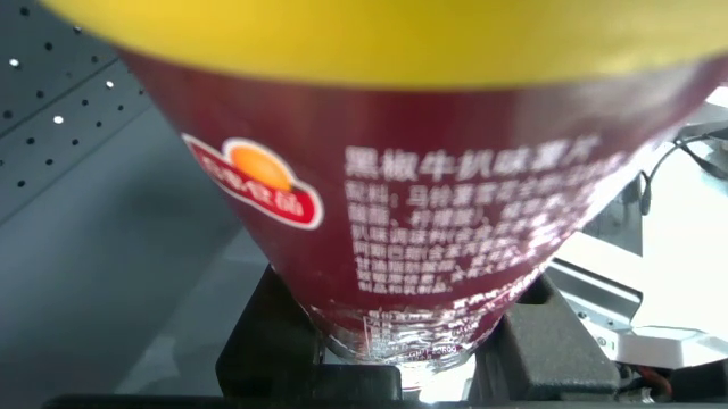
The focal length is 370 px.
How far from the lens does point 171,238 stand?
27.8cm

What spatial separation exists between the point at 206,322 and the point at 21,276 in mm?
129

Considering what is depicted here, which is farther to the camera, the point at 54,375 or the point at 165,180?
the point at 165,180

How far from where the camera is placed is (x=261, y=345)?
69 millimetres

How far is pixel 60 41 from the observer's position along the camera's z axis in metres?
0.263

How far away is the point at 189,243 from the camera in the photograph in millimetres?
278

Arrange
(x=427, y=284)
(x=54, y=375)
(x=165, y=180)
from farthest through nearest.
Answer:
(x=165, y=180) → (x=54, y=375) → (x=427, y=284)

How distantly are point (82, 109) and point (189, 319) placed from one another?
7.52 inches

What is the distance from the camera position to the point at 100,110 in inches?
12.14

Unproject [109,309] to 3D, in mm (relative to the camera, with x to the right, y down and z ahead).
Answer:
(-166, 65, 246)

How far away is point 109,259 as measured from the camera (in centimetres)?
26.4

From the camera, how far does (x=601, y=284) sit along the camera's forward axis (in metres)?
0.361

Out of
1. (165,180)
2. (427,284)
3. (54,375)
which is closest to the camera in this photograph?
(427,284)

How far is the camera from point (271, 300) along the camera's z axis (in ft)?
0.258

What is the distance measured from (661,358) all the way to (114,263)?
0.451 meters

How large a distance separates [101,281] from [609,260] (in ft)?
1.425

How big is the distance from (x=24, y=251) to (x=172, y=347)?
130 millimetres

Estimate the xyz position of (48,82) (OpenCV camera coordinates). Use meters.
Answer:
(-0.223, -0.092, 0.265)

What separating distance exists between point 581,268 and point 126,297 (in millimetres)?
386

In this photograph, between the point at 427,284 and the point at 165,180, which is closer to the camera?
the point at 427,284

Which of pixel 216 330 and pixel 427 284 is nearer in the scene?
pixel 427 284

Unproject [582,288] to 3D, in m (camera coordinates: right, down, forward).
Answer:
(0.216, 0.076, 0.365)

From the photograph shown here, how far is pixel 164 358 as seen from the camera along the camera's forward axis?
23.4 centimetres
